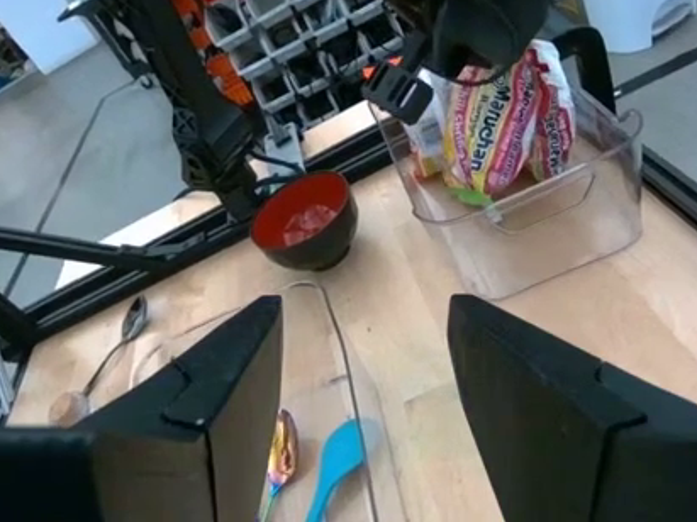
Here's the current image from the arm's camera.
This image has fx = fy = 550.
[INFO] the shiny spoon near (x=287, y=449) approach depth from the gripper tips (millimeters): 230
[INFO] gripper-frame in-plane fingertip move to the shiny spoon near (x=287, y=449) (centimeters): left 2.9, then down 25.0
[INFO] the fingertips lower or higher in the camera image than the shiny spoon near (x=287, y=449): higher
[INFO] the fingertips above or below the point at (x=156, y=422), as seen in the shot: above
